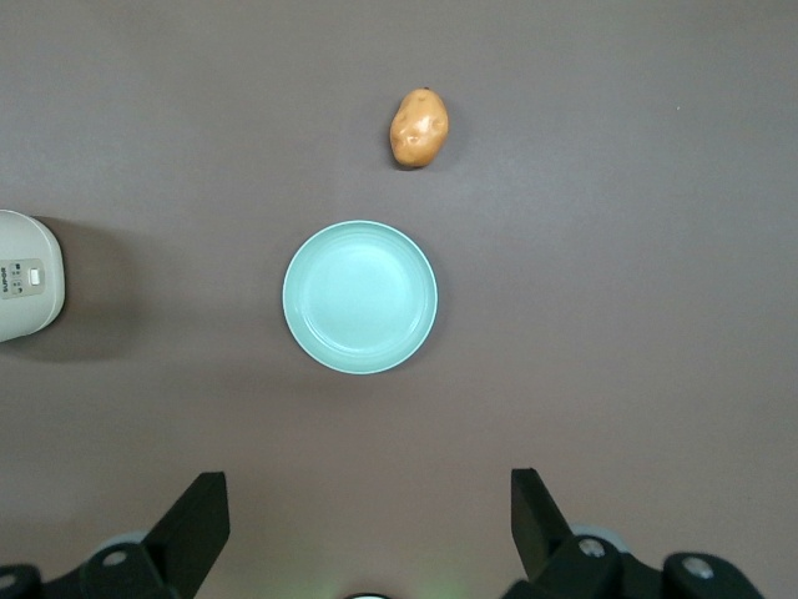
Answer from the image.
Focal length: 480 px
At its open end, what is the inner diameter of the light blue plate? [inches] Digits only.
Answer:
7.2
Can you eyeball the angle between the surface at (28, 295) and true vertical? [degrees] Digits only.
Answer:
2
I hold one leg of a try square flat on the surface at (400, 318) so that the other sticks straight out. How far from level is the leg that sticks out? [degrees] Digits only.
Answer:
86
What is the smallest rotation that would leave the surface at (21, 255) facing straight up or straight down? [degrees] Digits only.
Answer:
86
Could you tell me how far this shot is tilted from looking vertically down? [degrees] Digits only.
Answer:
7
